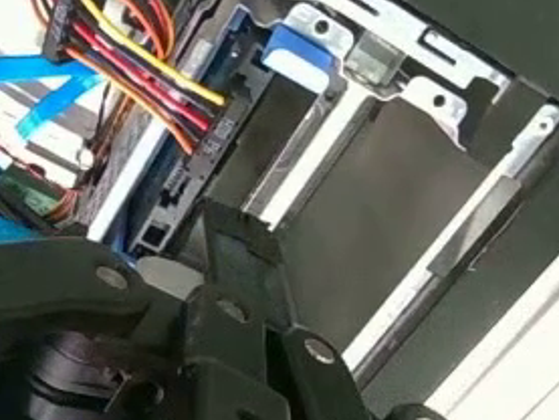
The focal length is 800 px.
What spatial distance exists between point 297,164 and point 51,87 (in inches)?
6.91

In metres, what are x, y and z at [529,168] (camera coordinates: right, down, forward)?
(0.061, -0.010, 0.209)

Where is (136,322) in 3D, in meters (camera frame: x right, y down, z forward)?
(-0.021, 0.016, 0.114)

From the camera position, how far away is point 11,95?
352 millimetres

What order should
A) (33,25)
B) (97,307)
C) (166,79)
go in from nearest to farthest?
(97,307), (166,79), (33,25)

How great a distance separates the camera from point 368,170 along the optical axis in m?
0.34

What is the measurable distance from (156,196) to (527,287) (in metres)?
0.10

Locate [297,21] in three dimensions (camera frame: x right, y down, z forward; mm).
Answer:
(4, -44, 198)

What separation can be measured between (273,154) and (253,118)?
0.038 ft

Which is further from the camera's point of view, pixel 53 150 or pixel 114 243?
pixel 53 150

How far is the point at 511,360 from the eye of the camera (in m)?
0.45

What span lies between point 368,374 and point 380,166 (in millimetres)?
115

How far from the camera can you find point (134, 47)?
0.658 ft

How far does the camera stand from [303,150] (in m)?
0.22

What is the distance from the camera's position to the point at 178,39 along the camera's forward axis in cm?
25.9

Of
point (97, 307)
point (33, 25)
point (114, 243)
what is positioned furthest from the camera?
point (33, 25)

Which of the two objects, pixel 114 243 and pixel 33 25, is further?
pixel 33 25

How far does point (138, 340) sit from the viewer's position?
11.2 centimetres

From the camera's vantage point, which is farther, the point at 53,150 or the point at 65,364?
the point at 53,150

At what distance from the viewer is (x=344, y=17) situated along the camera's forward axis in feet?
0.66

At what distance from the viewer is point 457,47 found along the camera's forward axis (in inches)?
7.65

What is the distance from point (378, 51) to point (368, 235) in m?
0.10

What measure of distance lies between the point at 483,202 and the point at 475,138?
0.02m
